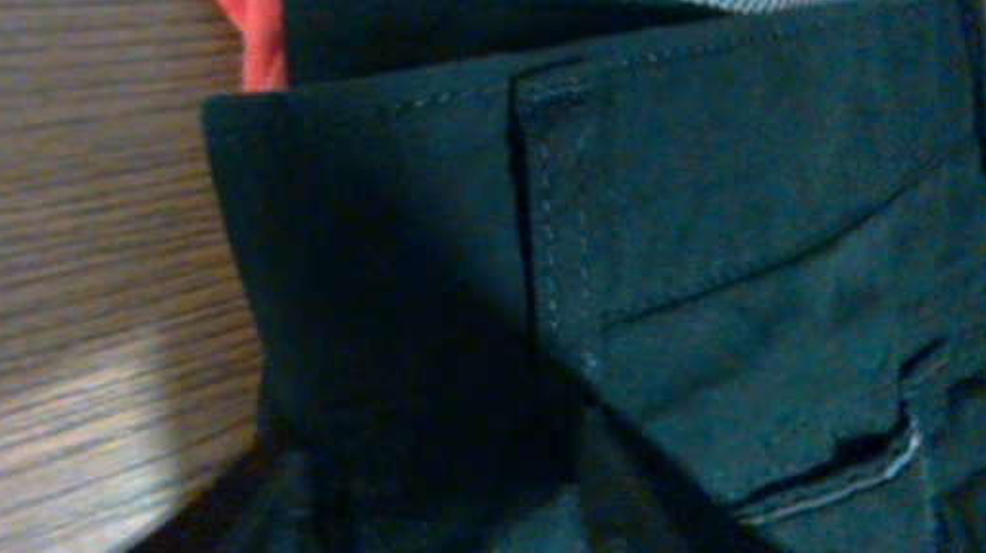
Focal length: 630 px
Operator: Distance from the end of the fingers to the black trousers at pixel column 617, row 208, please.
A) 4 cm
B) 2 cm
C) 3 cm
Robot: A)
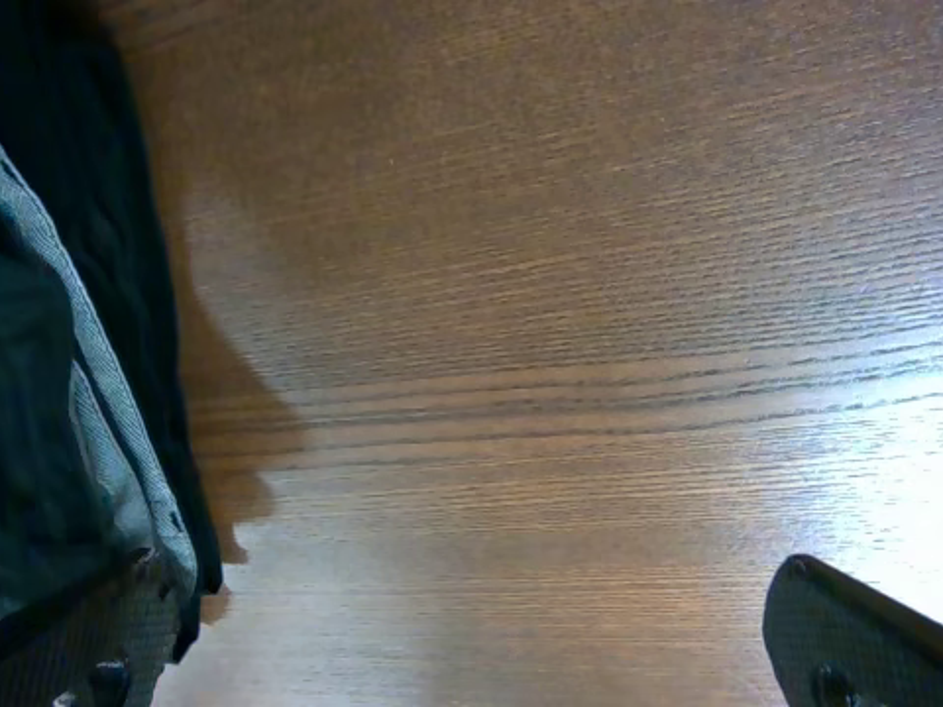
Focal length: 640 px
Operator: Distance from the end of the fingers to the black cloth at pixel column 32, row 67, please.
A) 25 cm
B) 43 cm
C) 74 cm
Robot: A)
